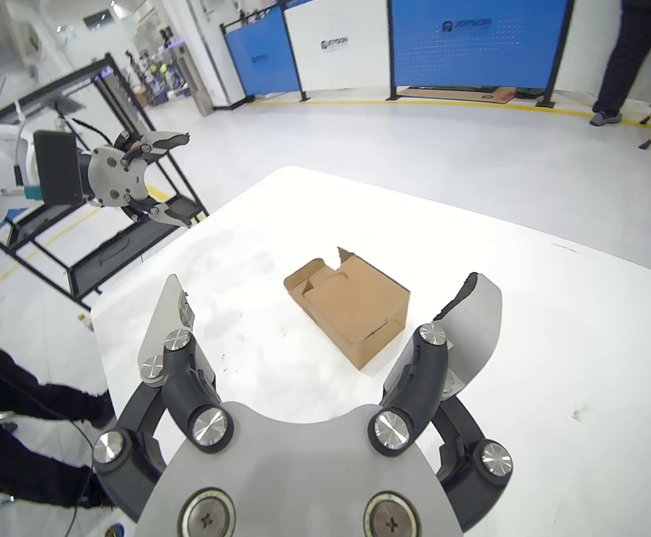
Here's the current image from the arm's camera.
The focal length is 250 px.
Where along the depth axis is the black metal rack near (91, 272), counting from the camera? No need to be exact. 42 inches
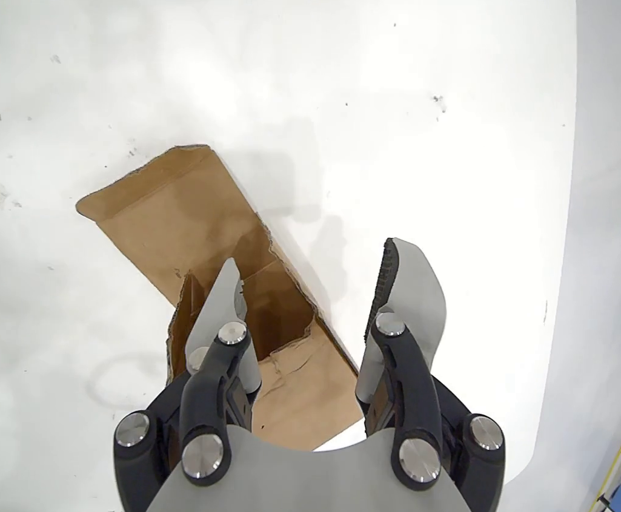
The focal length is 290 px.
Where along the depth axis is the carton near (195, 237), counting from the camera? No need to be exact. 7 inches
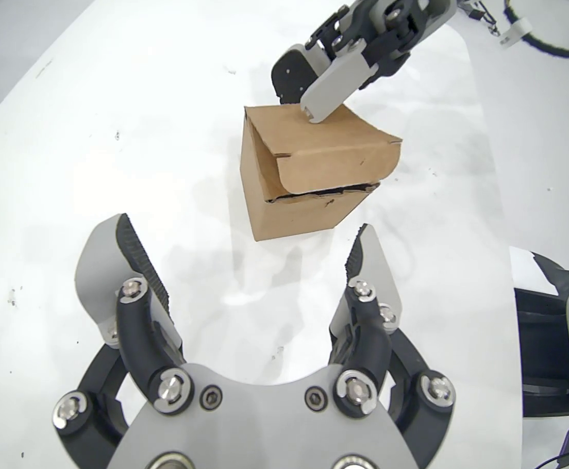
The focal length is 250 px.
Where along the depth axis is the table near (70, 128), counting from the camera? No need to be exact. 9 inches
